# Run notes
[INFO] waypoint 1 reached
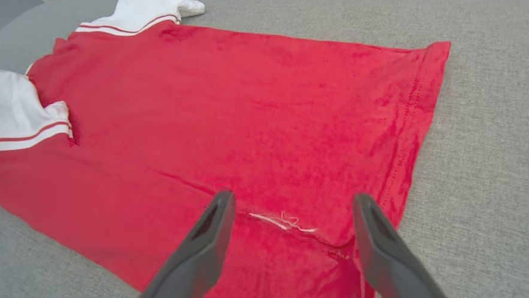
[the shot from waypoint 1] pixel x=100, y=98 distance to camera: 312 mm
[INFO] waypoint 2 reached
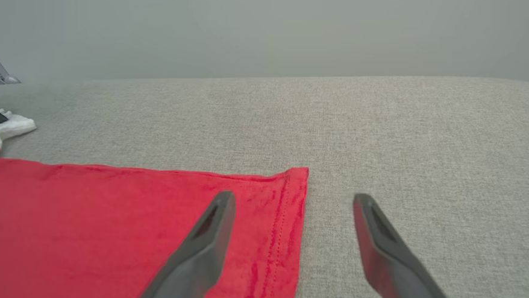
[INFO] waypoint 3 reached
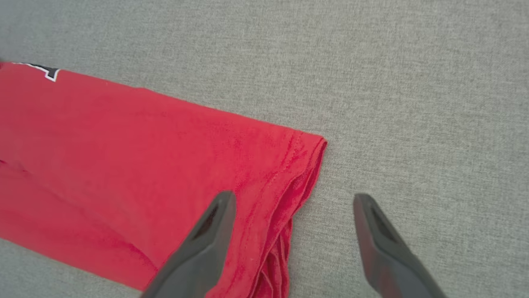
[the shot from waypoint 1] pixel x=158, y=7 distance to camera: 387 mm
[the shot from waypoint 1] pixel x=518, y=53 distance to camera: 226 mm
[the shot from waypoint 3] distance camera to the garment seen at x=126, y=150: 225 mm
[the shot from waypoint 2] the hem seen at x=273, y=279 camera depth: 159 mm
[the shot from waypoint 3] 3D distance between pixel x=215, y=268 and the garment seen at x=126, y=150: 168 mm
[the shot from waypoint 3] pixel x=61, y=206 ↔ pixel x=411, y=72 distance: 275 mm
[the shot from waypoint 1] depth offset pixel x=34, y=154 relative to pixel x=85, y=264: 73 mm
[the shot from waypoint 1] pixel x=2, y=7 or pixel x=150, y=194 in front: pixel x=150, y=194
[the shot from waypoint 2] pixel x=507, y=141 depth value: 233 mm
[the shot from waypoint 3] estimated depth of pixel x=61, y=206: 236 mm
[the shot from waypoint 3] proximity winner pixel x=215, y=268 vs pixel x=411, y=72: pixel x=215, y=268
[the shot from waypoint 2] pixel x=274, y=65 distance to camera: 564 mm
